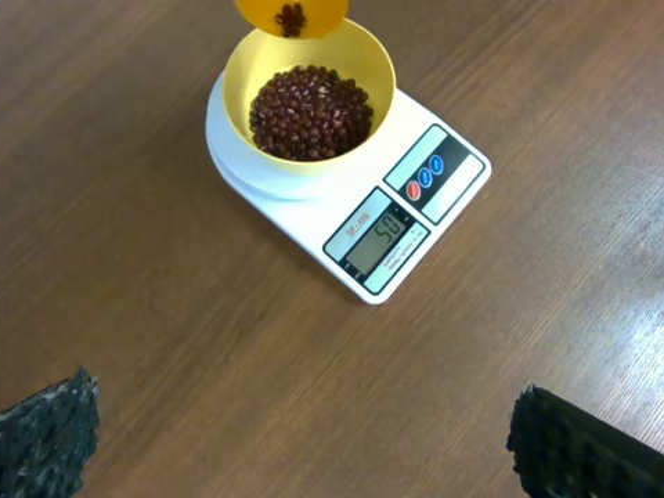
The segment joining the pale yellow bowl near [309, 97] and the white scale near [422, 195] has a length of 116 mm.
The camera sees the white scale near [422, 195] at a depth of 356 mm.
The camera's distance to the pale yellow bowl near [309, 97] comes out to 343 mm.
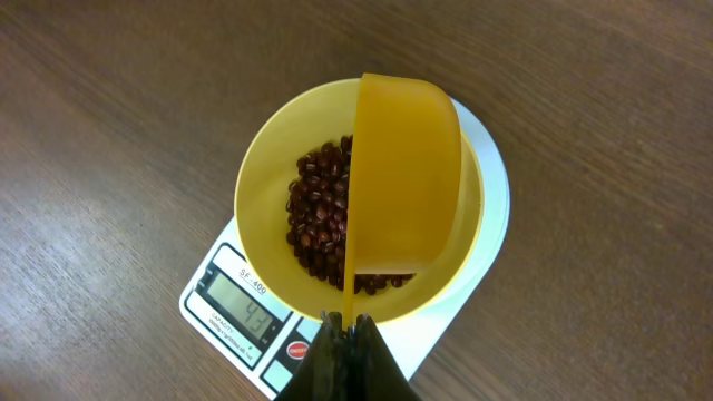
The segment joining the scale near [217, 280] and the bowl near [262, 167] has a length of 98 mm.
The camera sees the scale near [217, 280] at a depth of 244 mm.
The camera's distance to the bowl near [262, 167] comes out to 194 mm.
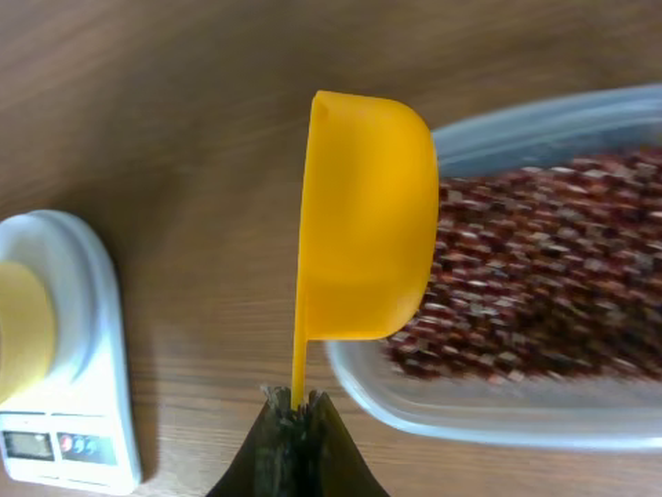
The segment joining the yellow scoop near [364, 214] and the scale near [75, 414] has a length of 332 mm.
The camera sees the yellow scoop near [364, 214] at a depth of 101 mm.
The camera's distance to the scale near [75, 414] comes out to 328 mm.
